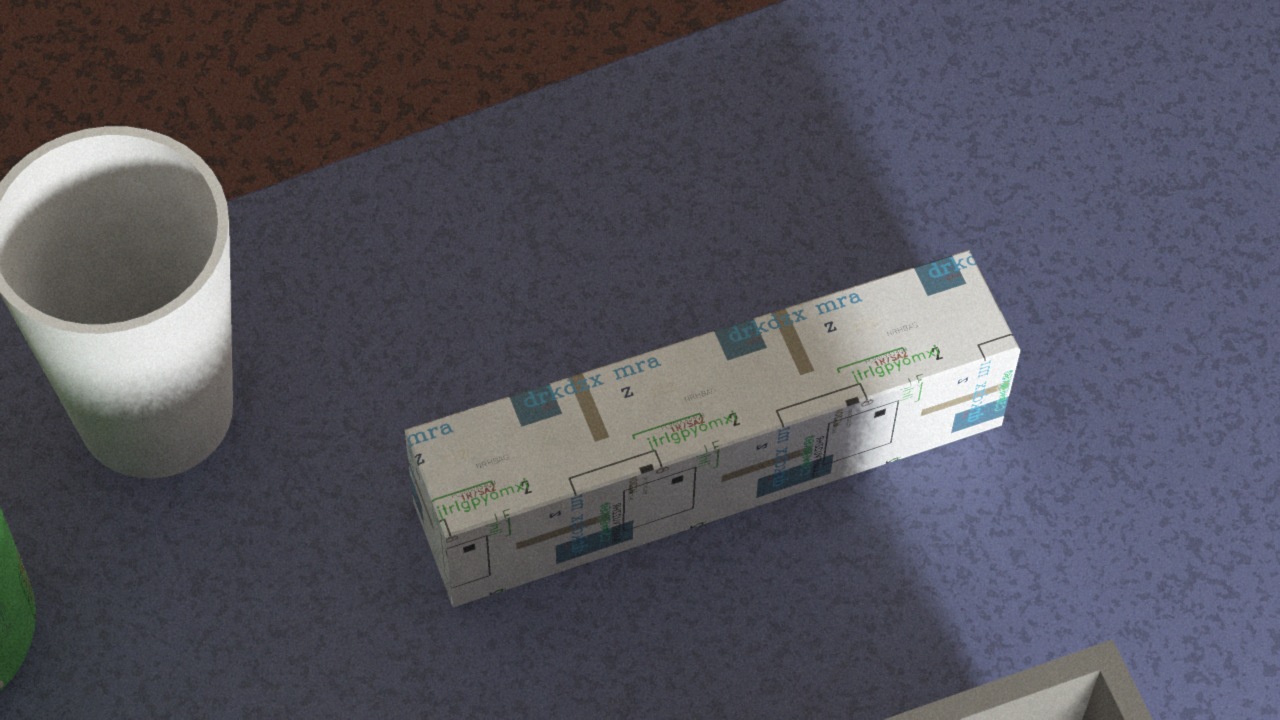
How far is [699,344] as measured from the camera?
2.842ft

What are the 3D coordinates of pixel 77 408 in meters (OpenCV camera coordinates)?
(-0.166, 0.014, 0.858)

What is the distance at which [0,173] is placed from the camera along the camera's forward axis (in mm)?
1730

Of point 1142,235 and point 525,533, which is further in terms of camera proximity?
point 1142,235

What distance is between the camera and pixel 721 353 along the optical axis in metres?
0.86

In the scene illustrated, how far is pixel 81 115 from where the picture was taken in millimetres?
1751

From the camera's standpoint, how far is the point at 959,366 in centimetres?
86.4

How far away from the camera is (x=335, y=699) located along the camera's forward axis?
2.823 ft

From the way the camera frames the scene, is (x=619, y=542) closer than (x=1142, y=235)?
Yes

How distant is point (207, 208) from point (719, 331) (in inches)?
6.11

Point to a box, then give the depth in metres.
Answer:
[710,426], 0.853 metres

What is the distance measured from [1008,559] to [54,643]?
0.945 feet

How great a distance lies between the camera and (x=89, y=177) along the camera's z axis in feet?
2.77

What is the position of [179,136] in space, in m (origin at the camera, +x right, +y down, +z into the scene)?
(-0.276, -0.134, 1.745)

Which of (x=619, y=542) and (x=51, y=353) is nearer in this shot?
(x=51, y=353)

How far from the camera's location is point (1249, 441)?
90.7 cm

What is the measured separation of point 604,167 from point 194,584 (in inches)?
7.68

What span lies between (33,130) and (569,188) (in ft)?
2.85
